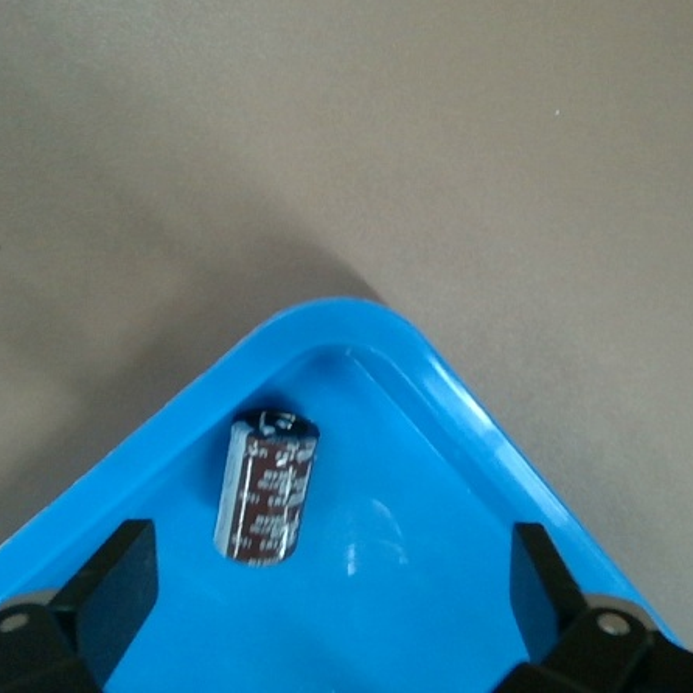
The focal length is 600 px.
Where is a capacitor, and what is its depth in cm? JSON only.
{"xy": [271, 443], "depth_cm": 19.2}
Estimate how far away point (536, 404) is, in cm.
23.2
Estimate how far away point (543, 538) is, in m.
0.137
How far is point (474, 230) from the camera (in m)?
0.214
